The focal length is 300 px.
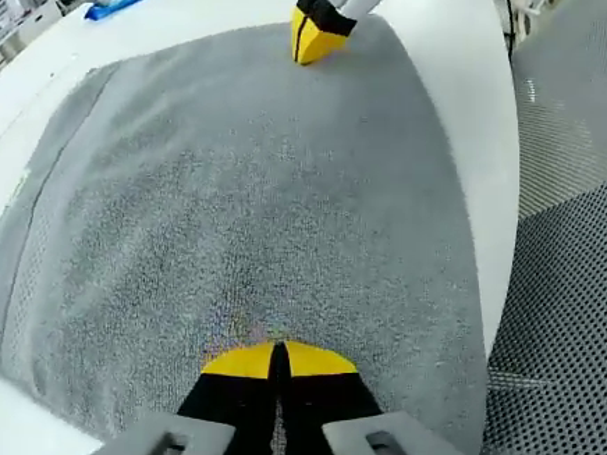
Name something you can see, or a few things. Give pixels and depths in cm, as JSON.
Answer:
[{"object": "white table", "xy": [64, 53], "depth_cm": 32.7}, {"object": "blue packet", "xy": [121, 2], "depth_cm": 37.9}, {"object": "grey towel", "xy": [231, 192], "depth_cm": 15.4}]

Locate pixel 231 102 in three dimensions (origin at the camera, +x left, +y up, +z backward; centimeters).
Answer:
(5.1, 8.9, -19.3)

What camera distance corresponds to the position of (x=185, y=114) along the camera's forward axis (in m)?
0.188

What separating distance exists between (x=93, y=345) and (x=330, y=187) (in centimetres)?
15.0

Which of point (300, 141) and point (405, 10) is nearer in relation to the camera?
point (300, 141)

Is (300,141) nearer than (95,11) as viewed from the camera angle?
Yes

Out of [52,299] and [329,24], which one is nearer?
[52,299]

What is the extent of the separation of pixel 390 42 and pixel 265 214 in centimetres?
21.3

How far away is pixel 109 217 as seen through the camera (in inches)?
5.91

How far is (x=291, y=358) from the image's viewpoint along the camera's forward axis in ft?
0.310

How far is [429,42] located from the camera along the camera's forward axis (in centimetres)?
23.9

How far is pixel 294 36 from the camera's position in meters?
0.201

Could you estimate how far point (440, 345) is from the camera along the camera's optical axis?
114 mm

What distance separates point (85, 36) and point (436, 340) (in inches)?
25.88

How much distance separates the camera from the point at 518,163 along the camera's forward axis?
0.550ft

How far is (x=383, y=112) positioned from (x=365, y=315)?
0.438 ft

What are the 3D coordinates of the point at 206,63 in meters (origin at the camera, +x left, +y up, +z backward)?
(0.085, 0.145, -0.222)

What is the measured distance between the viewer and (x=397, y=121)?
0.589 ft
